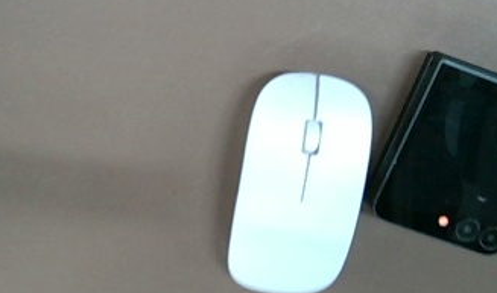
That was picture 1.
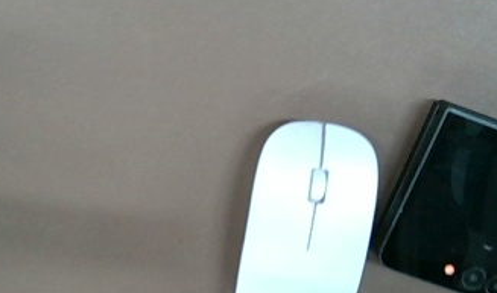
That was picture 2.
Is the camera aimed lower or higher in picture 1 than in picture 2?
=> lower
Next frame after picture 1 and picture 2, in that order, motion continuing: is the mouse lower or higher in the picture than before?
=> lower
